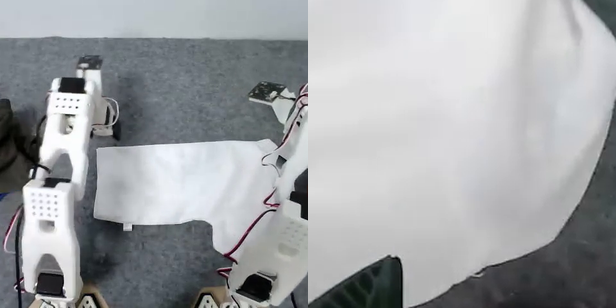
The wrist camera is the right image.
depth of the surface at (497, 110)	171 millimetres
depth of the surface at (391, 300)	120 millimetres
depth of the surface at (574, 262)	197 millimetres
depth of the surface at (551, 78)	169 millimetres
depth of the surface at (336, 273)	192 millimetres
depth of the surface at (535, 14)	161 millimetres
